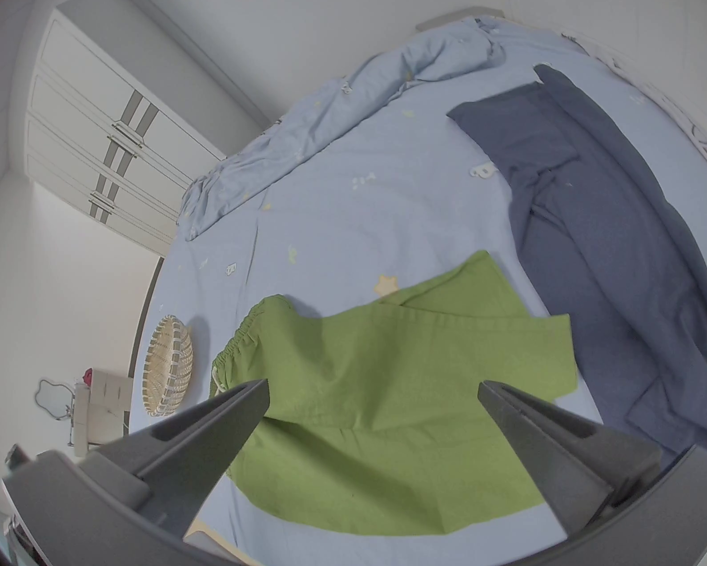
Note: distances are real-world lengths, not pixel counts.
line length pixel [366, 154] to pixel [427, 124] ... 14.5 centimetres
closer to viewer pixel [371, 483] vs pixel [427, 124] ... pixel [371, 483]
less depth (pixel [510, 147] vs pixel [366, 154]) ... pixel [510, 147]
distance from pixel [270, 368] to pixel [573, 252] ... 41.0 centimetres
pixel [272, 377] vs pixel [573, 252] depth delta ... 10.6 centimetres
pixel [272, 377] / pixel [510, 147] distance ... 47.2 centimetres
